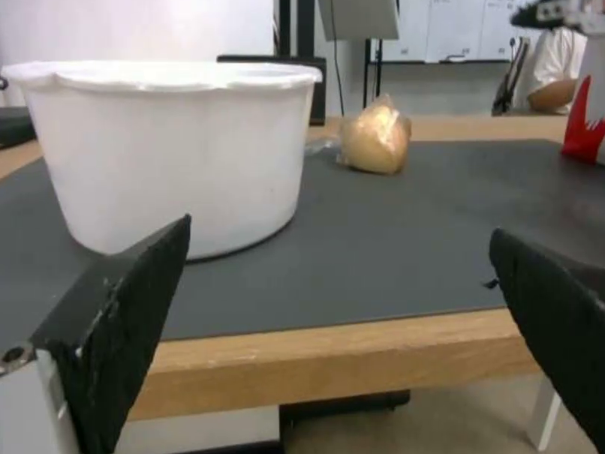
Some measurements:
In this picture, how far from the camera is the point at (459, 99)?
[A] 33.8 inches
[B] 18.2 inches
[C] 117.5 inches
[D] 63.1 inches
[C]
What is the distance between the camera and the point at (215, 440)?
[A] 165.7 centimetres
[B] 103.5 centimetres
[B]
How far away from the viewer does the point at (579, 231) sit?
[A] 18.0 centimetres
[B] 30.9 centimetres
[B]
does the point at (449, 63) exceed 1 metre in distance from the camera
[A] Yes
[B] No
[A]
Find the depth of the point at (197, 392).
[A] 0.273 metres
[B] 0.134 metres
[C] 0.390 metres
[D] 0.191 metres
[D]
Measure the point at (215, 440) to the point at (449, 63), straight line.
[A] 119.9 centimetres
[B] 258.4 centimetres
[B]
